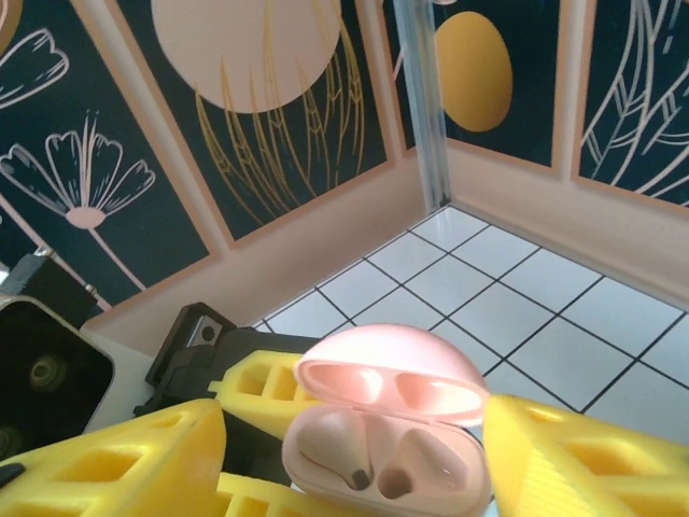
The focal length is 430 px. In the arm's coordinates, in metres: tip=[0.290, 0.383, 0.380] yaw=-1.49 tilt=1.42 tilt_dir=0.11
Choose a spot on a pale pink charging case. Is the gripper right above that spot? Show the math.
Pale pink charging case: at (393, 458)
Going straight down, the gripper lands at: (361, 440)
Error right in the image ≈ 0.007 m
Error up in the image ≈ -0.005 m
Image right, in the arm's axes = (cos(yaw), sin(yaw)) = (cos(-1.49), sin(-1.49)) = (0.081, -0.997)
Image up, in the arm's axes = (-sin(yaw), cos(yaw)) = (0.997, 0.081)
Move = error right * image right + error up * image up = 0.007 * (0.081, -0.997) + (-0.005) * (0.997, 0.081) = (-0.004, -0.007) m
New position = tip + move = (0.290, 0.383) + (-0.004, -0.007) = (0.286, 0.376) m
Distance to move = sqrt((-0.004)^2 + (-0.007)^2) = 0.008 m
Lined up (within 0.02 m)? 0.008 < 0.02, so yes
